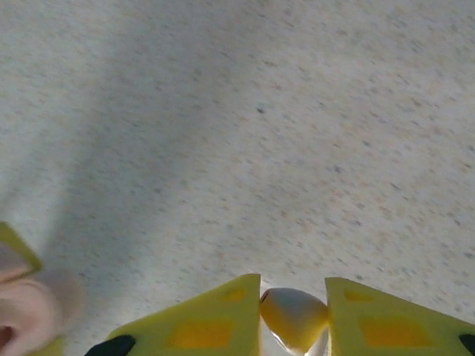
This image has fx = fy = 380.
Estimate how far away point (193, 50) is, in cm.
30.2
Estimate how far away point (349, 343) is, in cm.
6.1
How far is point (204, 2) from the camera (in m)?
0.298
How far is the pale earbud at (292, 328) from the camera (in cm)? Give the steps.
Actual size: about 1.3 cm
Opposite edges: (289, 352), (297, 290)
Size in the image = sqrt((297 - 289)^2 + (352 - 290)^2) = 63 px
Distance from the camera = focal length * actual size / size in the image = 380 * 1.3 / 63 = 7.8 cm
